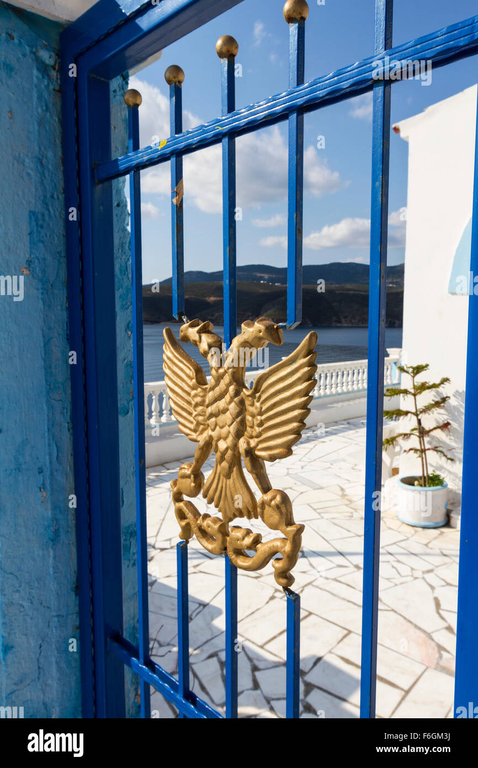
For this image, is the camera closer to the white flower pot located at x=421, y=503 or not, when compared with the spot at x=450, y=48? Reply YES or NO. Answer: NO.
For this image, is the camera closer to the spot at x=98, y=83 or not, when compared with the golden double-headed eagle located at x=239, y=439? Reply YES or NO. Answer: NO.
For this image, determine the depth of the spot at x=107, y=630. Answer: 1.202 m.
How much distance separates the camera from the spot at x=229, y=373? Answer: 0.888 m.
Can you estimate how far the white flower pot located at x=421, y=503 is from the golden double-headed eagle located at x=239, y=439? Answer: 3.113 m.
